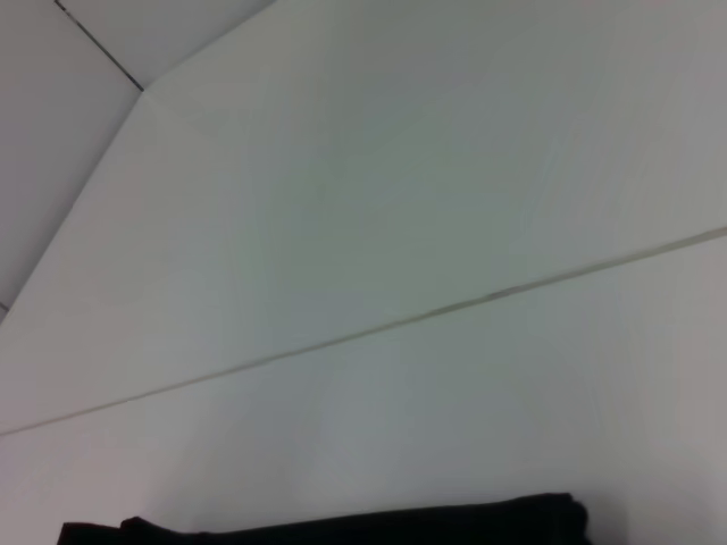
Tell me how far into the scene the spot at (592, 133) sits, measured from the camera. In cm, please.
37.4
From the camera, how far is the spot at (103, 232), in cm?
74.5
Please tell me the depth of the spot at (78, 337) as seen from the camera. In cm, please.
61.0
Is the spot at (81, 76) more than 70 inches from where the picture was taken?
Nope.
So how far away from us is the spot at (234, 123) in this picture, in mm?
714
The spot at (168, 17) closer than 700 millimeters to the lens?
Nope.
